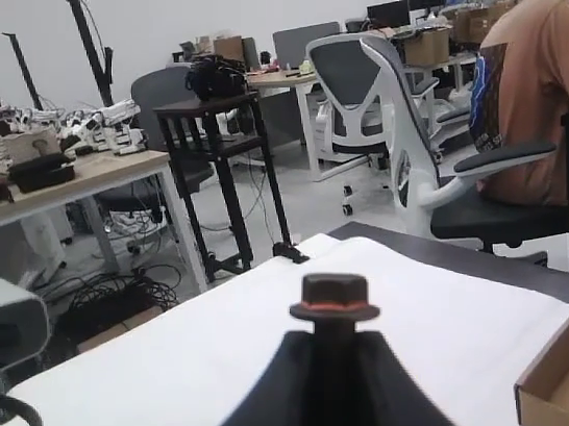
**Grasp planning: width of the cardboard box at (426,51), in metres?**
0.28

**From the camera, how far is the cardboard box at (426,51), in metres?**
3.29

